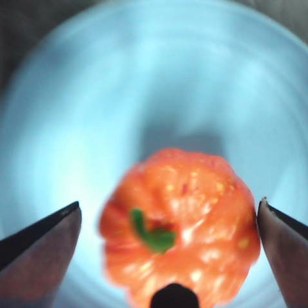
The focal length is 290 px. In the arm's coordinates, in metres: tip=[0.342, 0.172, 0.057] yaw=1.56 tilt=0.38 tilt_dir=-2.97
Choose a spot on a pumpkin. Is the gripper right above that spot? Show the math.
Pumpkin: at (181, 231)
Going straight down, the gripper lands at: (169, 208)
Offset right in the image ≈ 0.006 m
Offset up in the image ≈ -0.008 m
Image right, in the arm's axes = (cos(yaw), sin(yaw)) = (cos(1.56), sin(1.56)) = (0.011, 1.000)
Image up, in the arm's axes = (-sin(yaw), cos(yaw)) = (-1.000, 0.011)
Move = offset right × image right + offset up × image up = 0.006 × (0.011, 1.000) + (-0.008) × (-1.000, 0.011) = (0.008, 0.006) m
Target = tip + move = (0.342, 0.172) + (0.008, 0.006) = (0.350, 0.178) m
Distance to move = √(0.008² + 0.006²) = 0.010 m
Lined up (within 0.02 m)? 0.010 < 0.02, so yes
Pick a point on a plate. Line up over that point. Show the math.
Plate: at (171, 97)
Going straight down, the gripper lands at: (169, 208)
Offset right in the image ≈ -0.003 m
Offset up in the image ≈ 0.060 m
Image right, in the arm's axes = (cos(yaw), sin(yaw)) = (cos(1.56), sin(1.56)) = (0.011, 1.000)
Image up, in the arm's axes = (-sin(yaw), cos(yaw)) = (-1.000, 0.011)
Move = offset right × image right + offset up × image up = -0.003 × (0.011, 1.000) + 0.060 × (-1.000, 0.011) = (-0.060, -0.002) m
Target = tip + move = (0.342, 0.172) + (-0.060, -0.002) = (0.282, 0.170) m
Distance to move = √((-0.060)² + (-0.002)²) = 0.060 m
Lined up before moving (within 0.02 m)? 0.060 ≥ 0.02, so no
